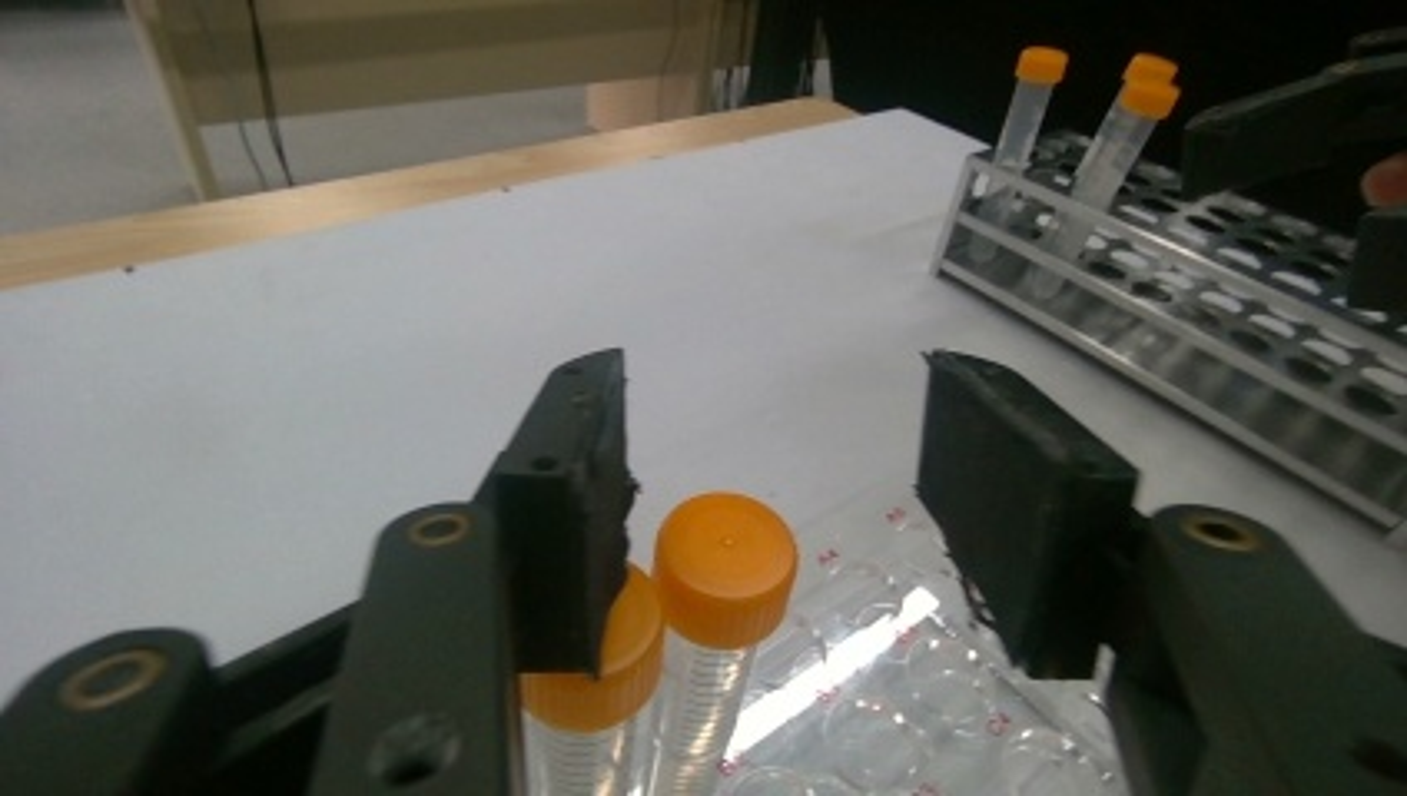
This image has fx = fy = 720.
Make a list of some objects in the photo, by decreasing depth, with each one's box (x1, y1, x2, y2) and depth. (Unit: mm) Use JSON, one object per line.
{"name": "metal test tube rack", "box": [932, 133, 1407, 544], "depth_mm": 343}
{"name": "clear plastic well plate", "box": [720, 491, 1125, 796], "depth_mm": 222}

